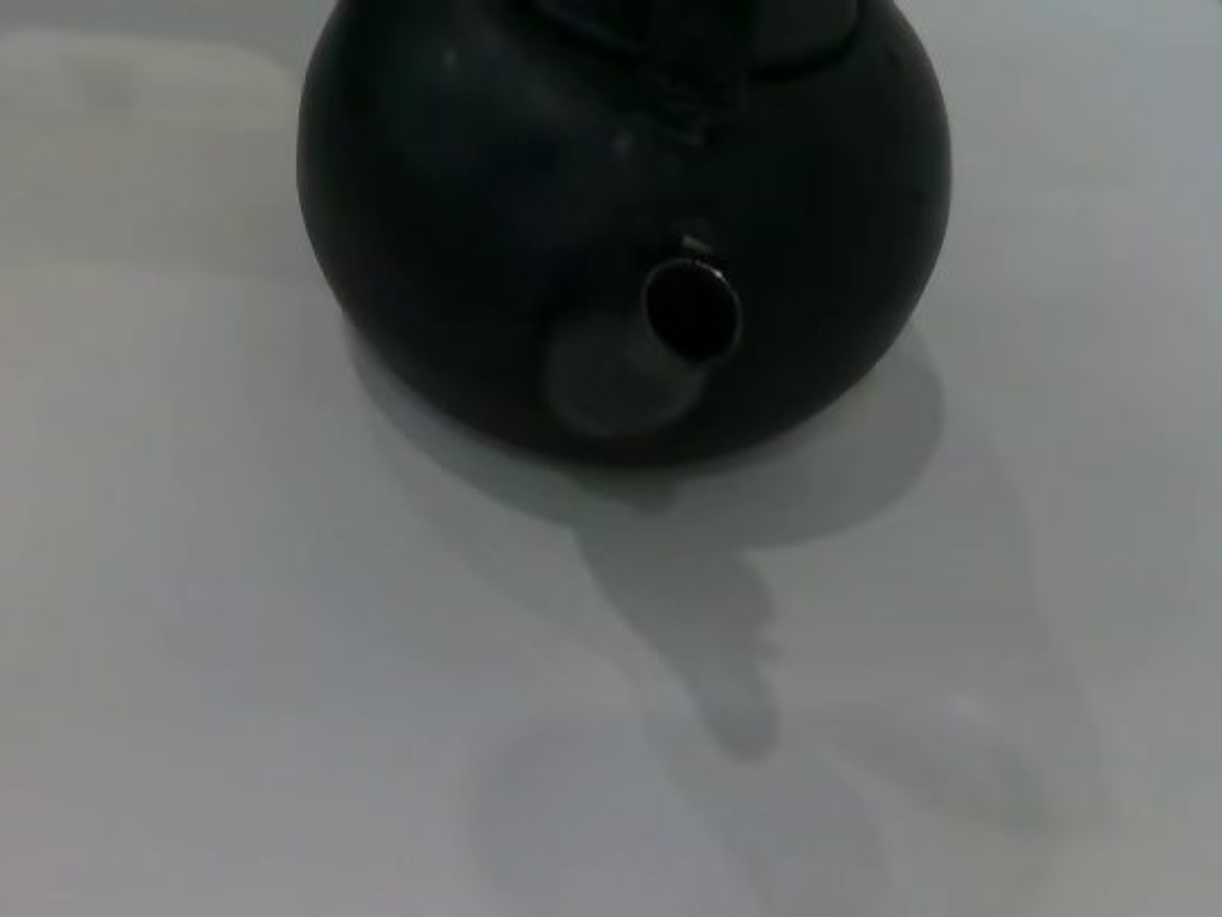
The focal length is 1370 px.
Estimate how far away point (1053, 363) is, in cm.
34.2
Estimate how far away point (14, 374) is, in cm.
28.3
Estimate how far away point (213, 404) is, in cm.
28.6
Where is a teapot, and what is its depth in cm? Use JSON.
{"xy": [632, 232], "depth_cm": 22.9}
